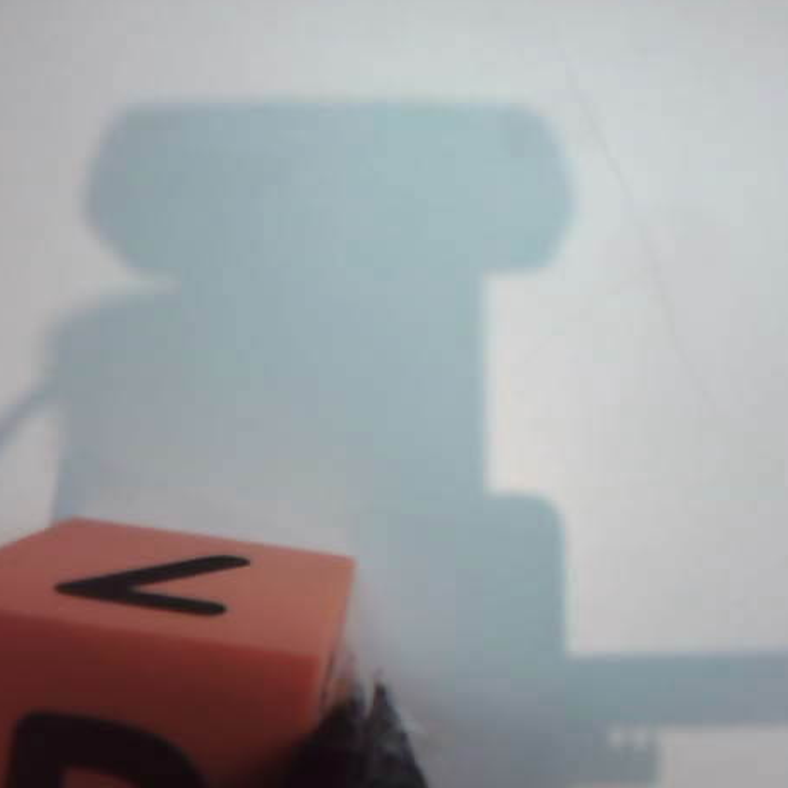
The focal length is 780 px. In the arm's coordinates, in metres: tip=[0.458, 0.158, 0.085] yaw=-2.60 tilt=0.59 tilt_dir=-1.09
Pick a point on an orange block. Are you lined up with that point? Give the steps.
Orange block: at (122, 660)
Spot straight below the gripper: (380, 613)
Gap right in the picture ≈ -0.028 m
Gap up in the picture ≈ 0.008 m, after correcting for the viewing angle (in raw pixels, the point is below the landing spot)
Picture right, in the arm's axes = (cos(yaw), sin(yaw)) = (cos(-2.60), sin(-2.60)) = (-0.857, -0.516)
Picture up, in the arm's axes = (-sin(yaw), cos(yaw)) = (0.516, -0.857)
Move = gap right · picture right + gap up · picture up = -0.028 · (-0.857, -0.516) + 0.008 · (0.516, -0.857) = (0.028, 0.008) m
New position = tip + move = (0.458, 0.158) + (0.028, 0.008) = (0.486, 0.166) m
Distance to move = √(0.028² + 0.008²) = 0.029 m
Lined up (within 0.02 m)? 0.029 ≥ 0.02, so no
